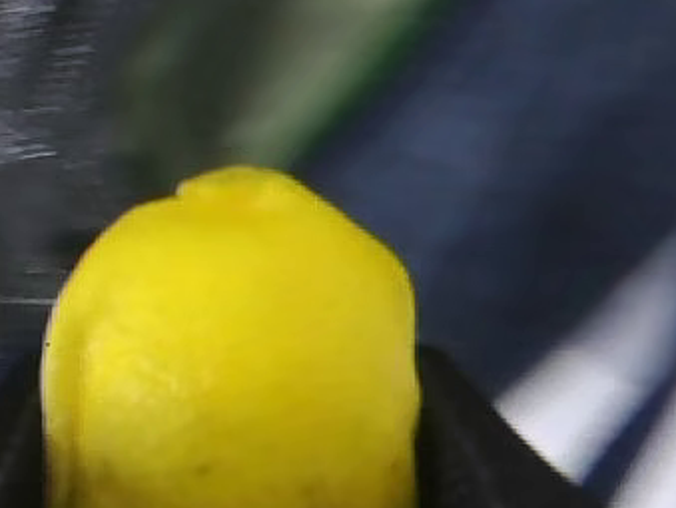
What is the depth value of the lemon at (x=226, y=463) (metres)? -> 0.089 metres
